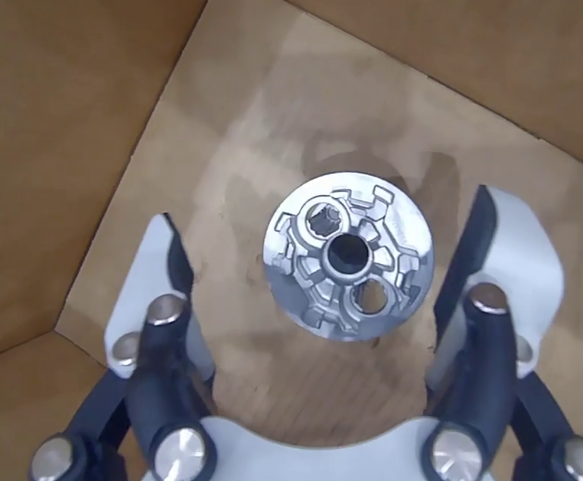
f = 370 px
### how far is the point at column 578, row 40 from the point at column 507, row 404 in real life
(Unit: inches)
3.4 inches.

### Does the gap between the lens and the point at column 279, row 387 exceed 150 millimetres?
Yes.

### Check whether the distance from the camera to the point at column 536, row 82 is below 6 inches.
Yes.

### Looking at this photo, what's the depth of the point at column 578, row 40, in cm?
7.9 centimetres.

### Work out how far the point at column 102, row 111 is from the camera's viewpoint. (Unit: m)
0.166 metres.

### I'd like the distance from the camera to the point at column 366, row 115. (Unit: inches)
6.8 inches.

